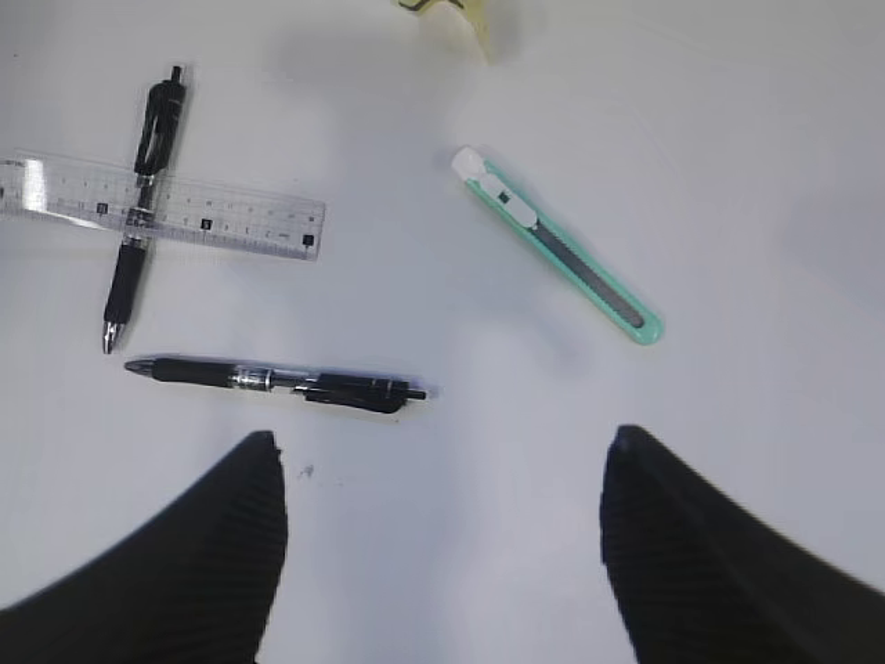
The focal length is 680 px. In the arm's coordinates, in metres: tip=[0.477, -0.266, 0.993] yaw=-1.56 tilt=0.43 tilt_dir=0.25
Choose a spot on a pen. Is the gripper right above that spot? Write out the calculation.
Pen: pixel (379, 394)
Spot straight below the gripper: (475, 353)
Error right in the image: about -0.045 m
Error up in the image: about -0.019 m
Image right, in the arm's axes = (cos(yaw), sin(yaw)) = (cos(-1.56), sin(-1.56)) = (0.011, -1.000)
Image up, in the arm's axes = (-sin(yaw), cos(yaw)) = (1.000, 0.011)
Move = error right * image right + error up * image up = -0.045 * (0.011, -1.000) + (-0.019) * (1.000, 0.011) = (-0.019, 0.045) m
Target = tip + move = (0.477, -0.266) + (-0.019, 0.045) = (0.458, -0.221) m
Length of the move = sqrt((-0.019)^2 + 0.045^2) = 0.049 m
Lined up (within 0.02 m)? 0.049 >= 0.02, so no
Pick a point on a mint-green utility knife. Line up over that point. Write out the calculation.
Mint-green utility knife: pixel (477, 172)
Spot straight below the gripper: (475, 353)
Error right in the image: about 0.001 m
Error up in the image: about 0.086 m
Image right, in the arm's axes = (cos(yaw), sin(yaw)) = (cos(-1.56), sin(-1.56)) = (0.011, -1.000)
Image up, in the arm's axes = (-sin(yaw), cos(yaw)) = (1.000, 0.011)
Move = error right * image right + error up * image up = 0.001 * (0.011, -1.000) + 0.086 * (1.000, 0.011) = (0.086, 0.000) m
Target = tip + move = (0.477, -0.266) + (0.086, 0.000) = (0.563, -0.266) m
Length of the move = sqrt(0.086^2 + 0.000^2) = 0.086 m
Lined up before moving (within 0.02 m)? 0.086 >= 0.02, so no
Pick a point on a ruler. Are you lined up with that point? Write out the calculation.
Ruler: pixel (78, 192)
Spot straight below the gripper: (475, 353)
Error right in the image: about -0.202 m
Error up in the image: about 0.080 m
Image right, in the arm's axes = (cos(yaw), sin(yaw)) = (cos(-1.56), sin(-1.56)) = (0.011, -1.000)
Image up, in the arm's axes = (-sin(yaw), cos(yaw)) = (1.000, 0.011)
Move = error right * image right + error up * image up = -0.202 * (0.011, -1.000) + 0.080 * (1.000, 0.011) = (0.078, 0.203) m
Target = tip + move = (0.477, -0.266) + (0.078, 0.203) = (0.555, -0.063) m
Length of the move = sqrt(0.078^2 + 0.203^2) = 0.217 m
Lined up (within 0.02 m)? 0.217 >= 0.02, so no
